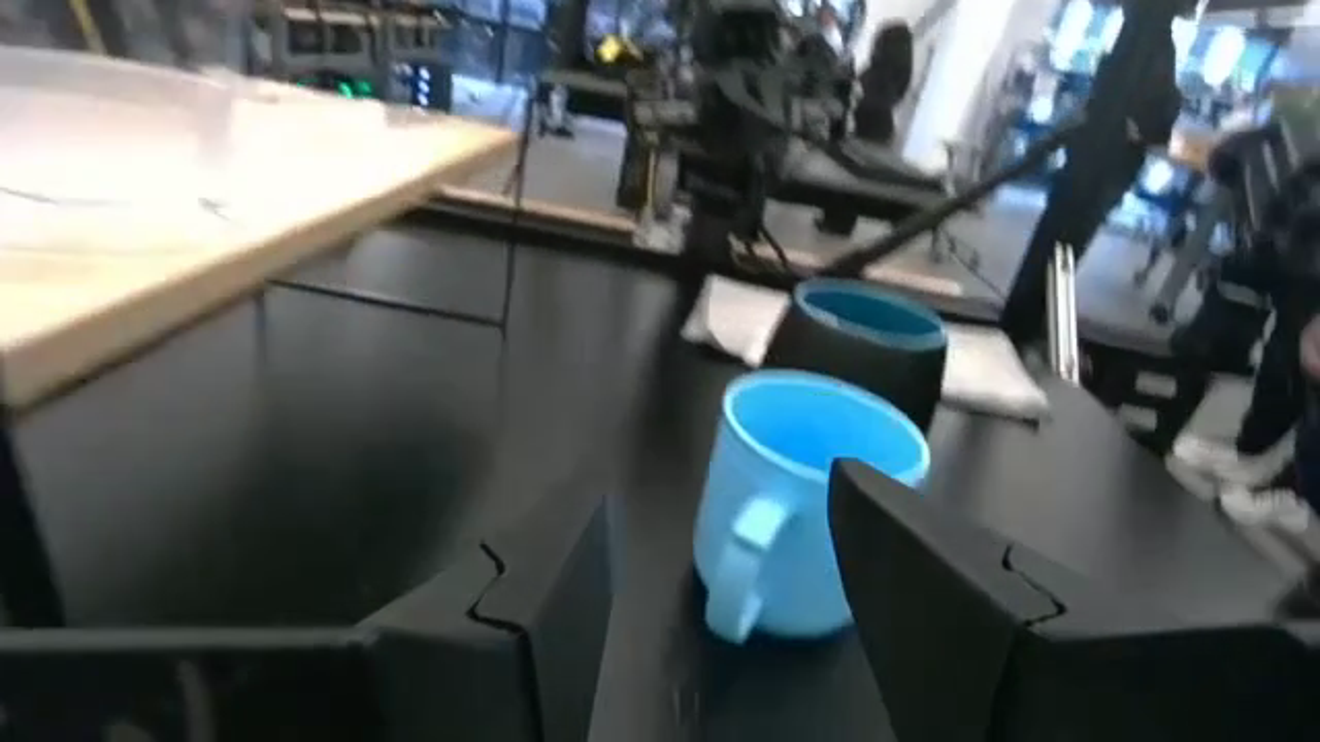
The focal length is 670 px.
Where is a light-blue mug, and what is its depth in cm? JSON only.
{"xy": [795, 506], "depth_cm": 25.1}
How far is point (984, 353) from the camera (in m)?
0.639
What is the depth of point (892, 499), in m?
0.087
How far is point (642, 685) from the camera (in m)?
0.266
